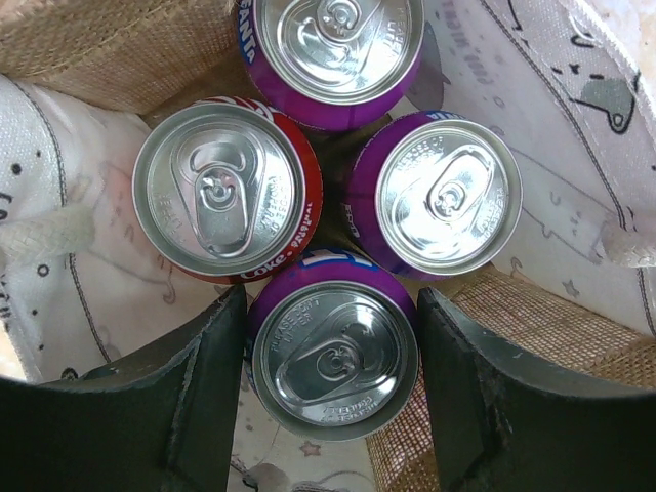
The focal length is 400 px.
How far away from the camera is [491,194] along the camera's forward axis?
0.461 ft

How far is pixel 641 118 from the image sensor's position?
101mm

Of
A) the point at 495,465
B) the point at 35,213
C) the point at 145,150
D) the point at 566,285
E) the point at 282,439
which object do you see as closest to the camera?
the point at 495,465

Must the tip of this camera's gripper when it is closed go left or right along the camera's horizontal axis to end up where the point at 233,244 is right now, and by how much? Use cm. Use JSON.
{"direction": "left", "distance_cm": 3.2}

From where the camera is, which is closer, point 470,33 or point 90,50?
point 90,50

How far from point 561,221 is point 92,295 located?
0.172m

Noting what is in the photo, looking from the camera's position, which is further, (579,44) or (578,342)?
(578,342)

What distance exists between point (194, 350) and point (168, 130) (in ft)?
0.214

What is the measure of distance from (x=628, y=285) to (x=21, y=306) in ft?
0.602

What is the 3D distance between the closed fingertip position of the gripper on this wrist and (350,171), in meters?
0.048

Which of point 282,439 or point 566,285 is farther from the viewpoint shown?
point 566,285

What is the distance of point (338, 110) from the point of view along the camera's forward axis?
133mm

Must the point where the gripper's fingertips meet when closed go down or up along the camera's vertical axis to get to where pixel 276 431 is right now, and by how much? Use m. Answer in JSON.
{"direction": "down", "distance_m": 0.050}

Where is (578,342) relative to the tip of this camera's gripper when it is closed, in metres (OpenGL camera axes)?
(0.093, -0.018, -0.003)

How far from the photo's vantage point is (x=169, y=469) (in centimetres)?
7.6

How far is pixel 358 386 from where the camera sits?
4.90 inches

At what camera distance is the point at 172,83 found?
0.178 metres

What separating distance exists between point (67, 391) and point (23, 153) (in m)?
0.077

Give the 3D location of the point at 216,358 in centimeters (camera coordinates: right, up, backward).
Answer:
(-3.0, -2.9, -10.3)

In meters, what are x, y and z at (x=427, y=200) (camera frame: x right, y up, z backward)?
(0.032, 0.016, -0.136)

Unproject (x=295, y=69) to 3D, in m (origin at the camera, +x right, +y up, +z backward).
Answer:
(-0.012, 0.056, -0.125)

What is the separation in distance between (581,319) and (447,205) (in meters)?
0.082

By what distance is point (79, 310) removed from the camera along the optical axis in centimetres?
10.8

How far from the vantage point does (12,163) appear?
0.307 ft

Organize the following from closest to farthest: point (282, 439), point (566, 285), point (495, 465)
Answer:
point (495, 465), point (282, 439), point (566, 285)

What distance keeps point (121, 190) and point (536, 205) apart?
163 mm

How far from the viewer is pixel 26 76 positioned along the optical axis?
0.335 feet
